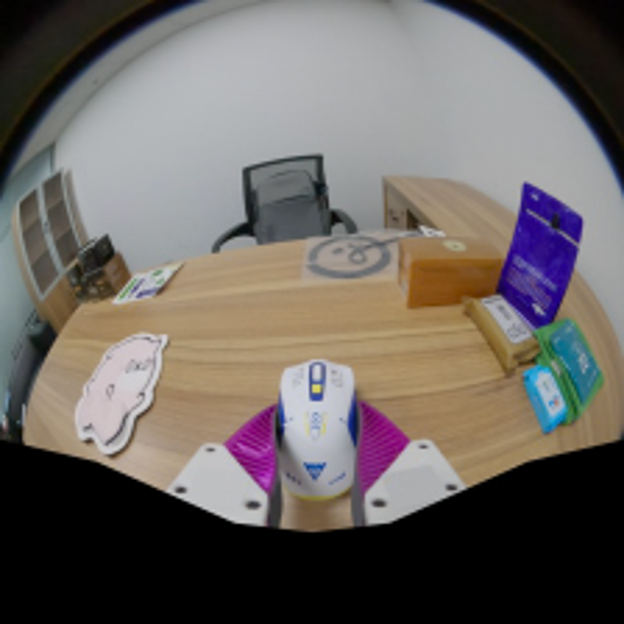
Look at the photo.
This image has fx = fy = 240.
Depth estimate for the point at 413,268, please. Give it in cm. Format: JSON
Answer: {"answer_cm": 27.8}
What is the direct line distance between the point at 497,327 and the point at 266,363 (cm)? Format: JSON
Answer: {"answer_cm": 28.1}
Give me the direct distance from the point at 129,327 to the point at 497,344. Give it in cm. Format: JSON
Answer: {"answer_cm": 60.6}
Depth reading at the point at 266,363 (cm)? Format: JSON
Answer: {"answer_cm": 28.1}
For the log: distance between the point at 188,408 and the point at 413,268 (cm)? Format: JSON
Answer: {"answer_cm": 31.8}
Need depth of the point at 497,327 from the camera. Give it in cm. Format: JSON
Answer: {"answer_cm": 22.4}
Which is farther from the spot the photo was taken from, the point at 129,327 or the point at 497,344? Format: JSON
Answer: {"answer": "point at 129,327"}
